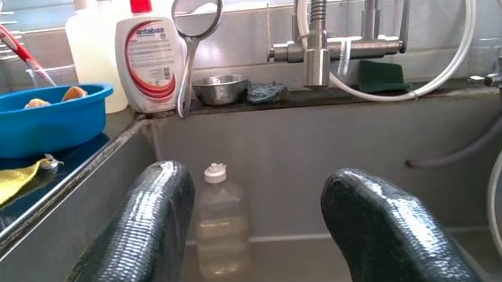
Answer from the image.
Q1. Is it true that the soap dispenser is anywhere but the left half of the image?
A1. No

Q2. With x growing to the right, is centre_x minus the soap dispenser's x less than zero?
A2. No

